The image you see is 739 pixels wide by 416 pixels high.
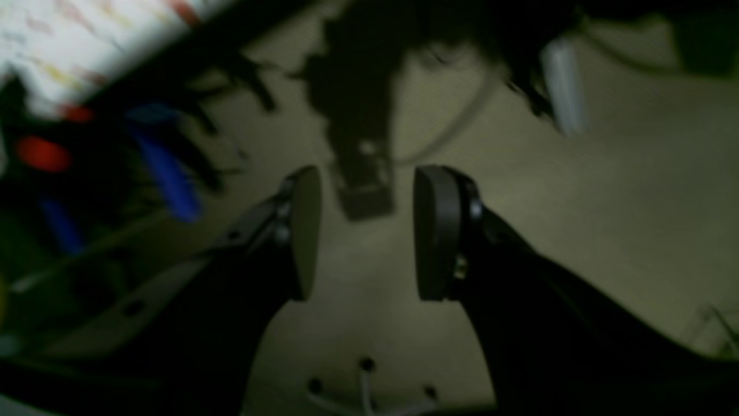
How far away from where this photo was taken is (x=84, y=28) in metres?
0.17

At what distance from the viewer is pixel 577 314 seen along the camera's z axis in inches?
2.24

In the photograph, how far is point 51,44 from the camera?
0.18m

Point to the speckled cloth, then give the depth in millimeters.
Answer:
(75, 45), 180 millimeters

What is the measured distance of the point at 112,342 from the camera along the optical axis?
4.9 centimetres
